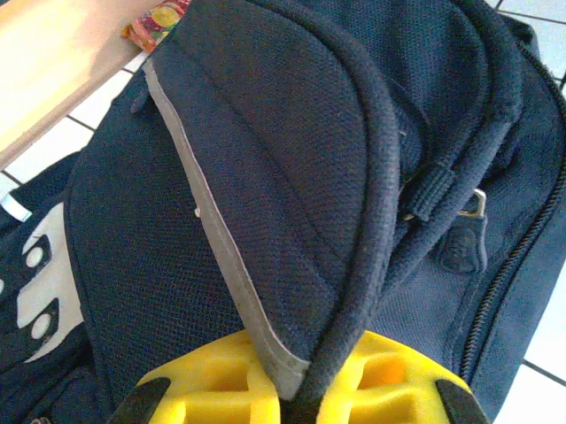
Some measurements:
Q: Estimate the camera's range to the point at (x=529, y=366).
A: ~24.3 centimetres
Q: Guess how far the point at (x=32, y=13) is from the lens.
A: ~40.4 centimetres
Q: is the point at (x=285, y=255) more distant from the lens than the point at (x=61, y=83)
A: no
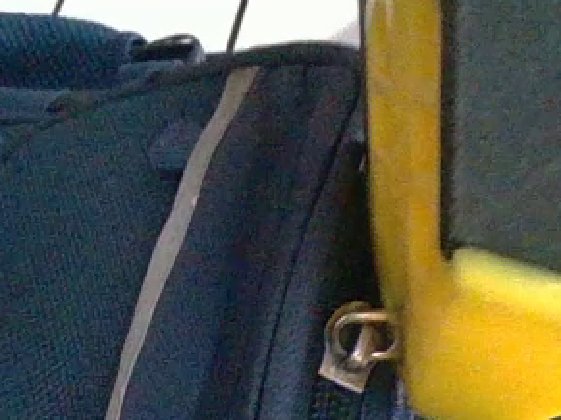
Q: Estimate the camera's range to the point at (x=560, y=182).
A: ~7.8 centimetres
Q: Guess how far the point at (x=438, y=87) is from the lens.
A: ~8.6 centimetres
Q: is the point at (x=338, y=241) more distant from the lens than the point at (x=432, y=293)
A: yes
